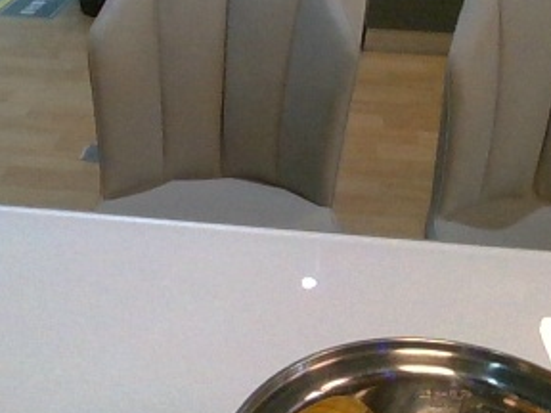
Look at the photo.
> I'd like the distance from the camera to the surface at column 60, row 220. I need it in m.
0.810 metres
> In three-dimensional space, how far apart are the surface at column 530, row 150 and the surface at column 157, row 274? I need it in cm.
92.5 centimetres
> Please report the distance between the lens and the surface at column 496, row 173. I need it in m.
1.448 metres
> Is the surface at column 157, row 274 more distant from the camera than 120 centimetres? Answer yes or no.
no
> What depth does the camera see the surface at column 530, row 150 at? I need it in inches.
56.7 inches
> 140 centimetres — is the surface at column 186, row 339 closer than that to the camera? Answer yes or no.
yes
